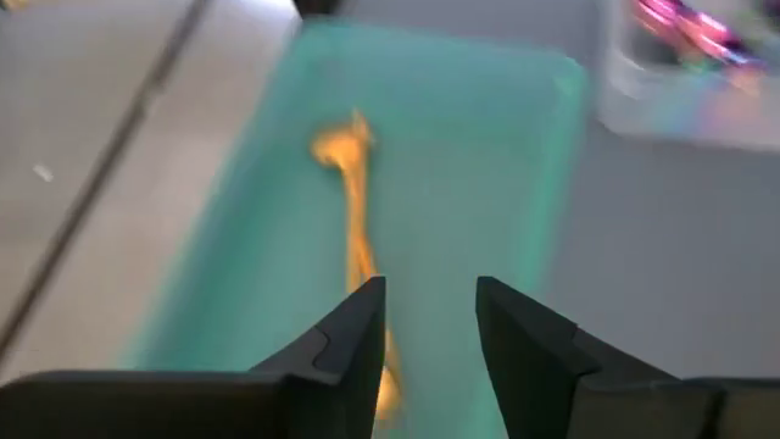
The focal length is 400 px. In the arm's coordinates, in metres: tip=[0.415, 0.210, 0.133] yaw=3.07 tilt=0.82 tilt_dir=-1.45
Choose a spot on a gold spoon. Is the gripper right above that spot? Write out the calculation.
Gold spoon: at (351, 194)
Spot straight below the gripper: (457, 356)
Gap right in the picture ≈ -0.065 m
Gap up in the picture ≈ 0.107 m
Picture right, in the arm's axes = (cos(yaw), sin(yaw)) = (cos(3.07), sin(3.07)) = (-0.997, 0.072)
Picture up, in the arm's axes = (-sin(yaw), cos(yaw)) = (-0.072, -0.997)
Move = gap right * picture right + gap up * picture up = -0.065 * (-0.997, 0.072) + 0.107 * (-0.072, -0.997) = (0.057, -0.111) m
Target = tip + move = (0.415, 0.210) + (0.057, -0.111) = (0.472, 0.099) m
Distance to move = sqrt(0.057^2 + (-0.111)^2) = 0.125 m
Lined up (within 0.02 m)? 0.125 >= 0.02, so no
